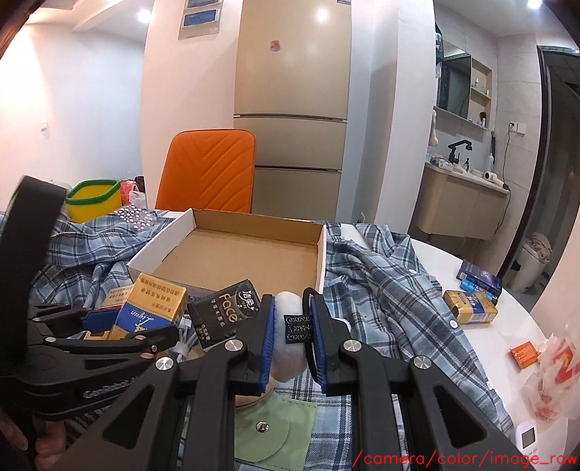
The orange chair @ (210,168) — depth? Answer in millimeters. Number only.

650

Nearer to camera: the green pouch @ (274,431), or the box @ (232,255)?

green pouch

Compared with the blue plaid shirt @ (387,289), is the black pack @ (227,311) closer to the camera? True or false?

true

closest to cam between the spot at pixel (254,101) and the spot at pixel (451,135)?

spot at pixel (254,101)

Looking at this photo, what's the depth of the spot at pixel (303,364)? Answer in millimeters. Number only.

98

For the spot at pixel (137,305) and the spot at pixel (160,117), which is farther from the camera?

spot at pixel (160,117)

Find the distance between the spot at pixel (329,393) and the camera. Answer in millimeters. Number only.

61

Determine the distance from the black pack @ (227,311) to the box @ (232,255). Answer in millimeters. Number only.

166

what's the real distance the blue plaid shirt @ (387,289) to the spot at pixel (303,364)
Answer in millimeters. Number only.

189

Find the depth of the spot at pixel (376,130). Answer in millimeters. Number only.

1198

